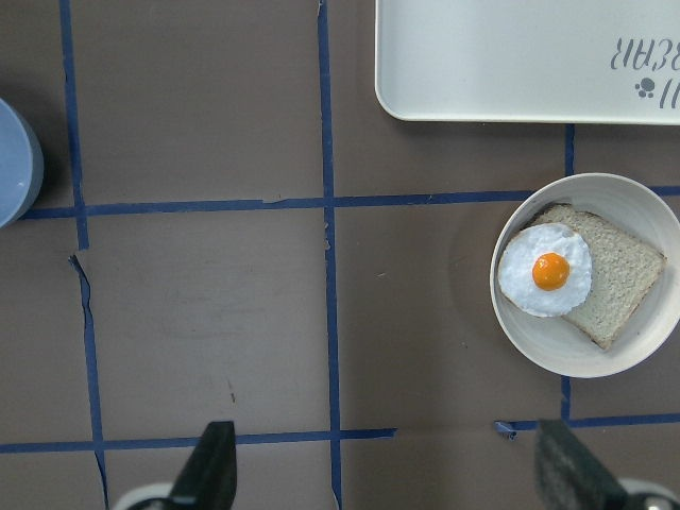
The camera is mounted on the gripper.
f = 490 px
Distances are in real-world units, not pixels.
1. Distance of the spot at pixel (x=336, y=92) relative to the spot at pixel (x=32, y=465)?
48.3cm
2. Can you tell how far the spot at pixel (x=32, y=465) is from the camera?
49.8cm
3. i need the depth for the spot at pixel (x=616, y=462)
52.2cm
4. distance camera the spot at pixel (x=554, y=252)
46.8cm
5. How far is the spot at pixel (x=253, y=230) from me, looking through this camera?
48.4cm
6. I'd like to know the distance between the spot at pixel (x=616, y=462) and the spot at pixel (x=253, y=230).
45.3cm
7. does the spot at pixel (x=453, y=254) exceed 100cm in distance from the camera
No
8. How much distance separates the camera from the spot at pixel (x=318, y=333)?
49.6cm
